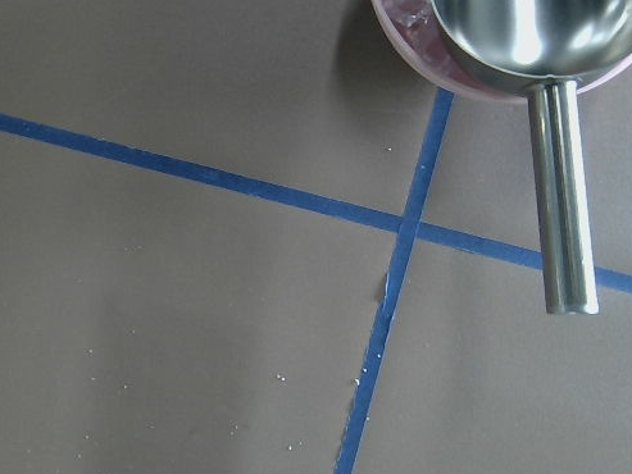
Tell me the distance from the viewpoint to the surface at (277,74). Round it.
~35 cm
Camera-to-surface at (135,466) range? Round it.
~35 cm
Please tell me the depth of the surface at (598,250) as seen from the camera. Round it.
~35 cm
